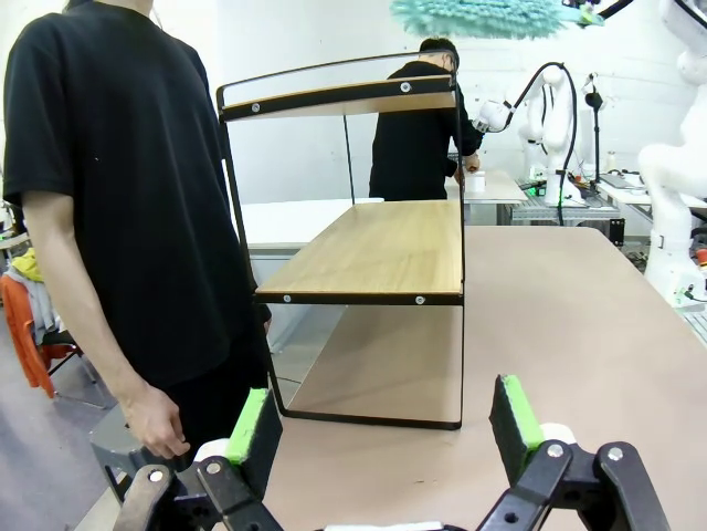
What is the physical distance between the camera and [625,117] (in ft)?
9.21

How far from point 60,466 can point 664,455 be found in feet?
6.75

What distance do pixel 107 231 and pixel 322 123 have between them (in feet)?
9.52

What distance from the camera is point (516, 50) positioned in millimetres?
2832

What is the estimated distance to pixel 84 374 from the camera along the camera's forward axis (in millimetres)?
1971

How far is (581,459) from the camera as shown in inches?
3.56

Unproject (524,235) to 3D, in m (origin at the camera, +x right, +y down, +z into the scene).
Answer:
(0.425, -0.132, 0.981)

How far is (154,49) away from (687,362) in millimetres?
920

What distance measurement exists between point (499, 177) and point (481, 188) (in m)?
0.36

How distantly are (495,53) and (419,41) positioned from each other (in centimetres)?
66.7

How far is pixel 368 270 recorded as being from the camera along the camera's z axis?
1.337 feet

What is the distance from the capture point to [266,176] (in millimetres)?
2288

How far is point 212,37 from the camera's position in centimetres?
164.8

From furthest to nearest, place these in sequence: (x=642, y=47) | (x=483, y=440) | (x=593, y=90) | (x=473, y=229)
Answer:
(x=642, y=47), (x=593, y=90), (x=473, y=229), (x=483, y=440)

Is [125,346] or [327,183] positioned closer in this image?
[125,346]

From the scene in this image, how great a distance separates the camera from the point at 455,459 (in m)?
0.36

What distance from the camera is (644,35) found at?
2446 mm

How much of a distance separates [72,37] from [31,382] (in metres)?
2.15

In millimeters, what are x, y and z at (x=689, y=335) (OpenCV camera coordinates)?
(513, 79, 470)

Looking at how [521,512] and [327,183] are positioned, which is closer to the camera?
[521,512]

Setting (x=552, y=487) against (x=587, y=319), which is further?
(x=587, y=319)

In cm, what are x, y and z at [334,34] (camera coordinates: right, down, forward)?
(-25.0, -224.0, 308.1)

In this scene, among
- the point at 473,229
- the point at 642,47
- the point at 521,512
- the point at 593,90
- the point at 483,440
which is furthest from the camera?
the point at 642,47
